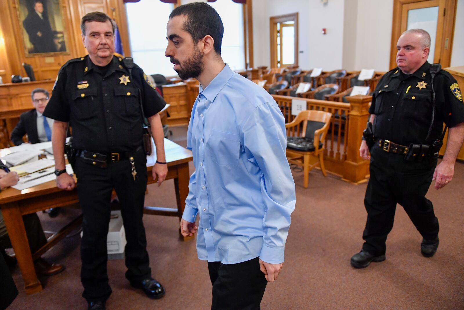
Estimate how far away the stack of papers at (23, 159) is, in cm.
260.2
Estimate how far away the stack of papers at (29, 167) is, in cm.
242.2
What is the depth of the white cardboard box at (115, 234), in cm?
260.2
